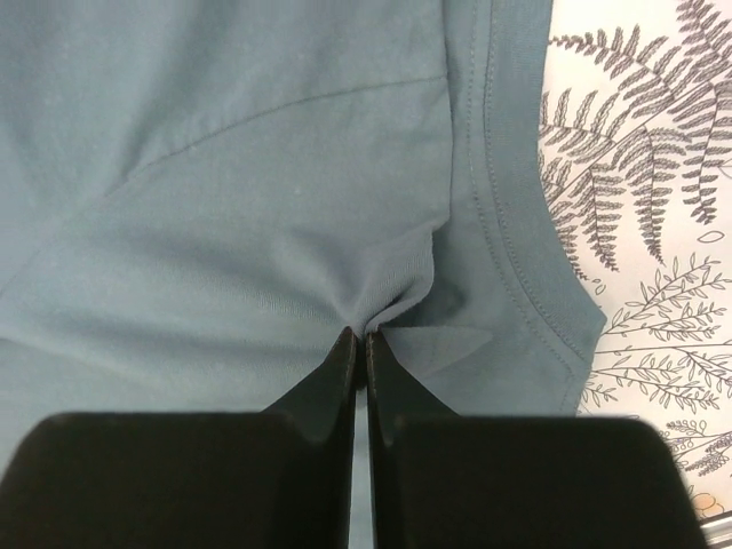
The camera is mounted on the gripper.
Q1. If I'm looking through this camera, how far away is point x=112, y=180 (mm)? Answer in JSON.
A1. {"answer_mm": 191}

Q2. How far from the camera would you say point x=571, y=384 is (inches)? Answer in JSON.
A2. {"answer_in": 8.0}

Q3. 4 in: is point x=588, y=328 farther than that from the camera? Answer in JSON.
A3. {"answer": true}

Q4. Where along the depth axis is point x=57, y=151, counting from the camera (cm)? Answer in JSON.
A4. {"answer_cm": 19.0}

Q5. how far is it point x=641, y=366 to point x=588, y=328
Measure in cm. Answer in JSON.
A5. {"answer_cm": 3.3}

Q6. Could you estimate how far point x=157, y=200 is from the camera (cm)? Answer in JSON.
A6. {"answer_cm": 19.2}

